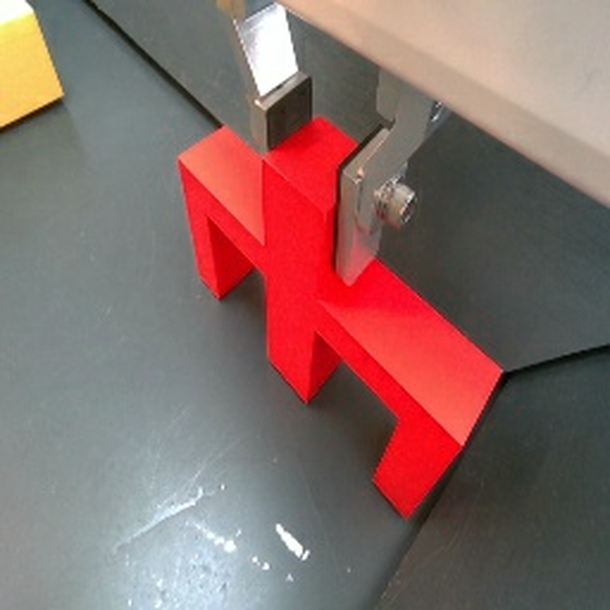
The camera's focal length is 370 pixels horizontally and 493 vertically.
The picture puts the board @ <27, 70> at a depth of 281 mm.
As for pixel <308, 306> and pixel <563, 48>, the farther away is pixel <308, 306>.
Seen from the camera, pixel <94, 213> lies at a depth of 254 mm.
